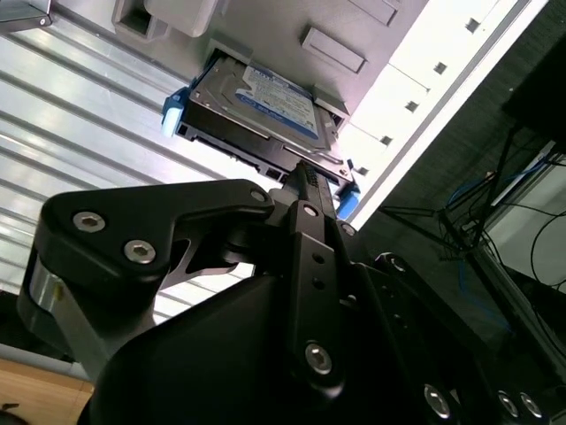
Point to the disk. (266,106)
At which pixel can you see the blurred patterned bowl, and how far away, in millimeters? I can't spot any blurred patterned bowl.
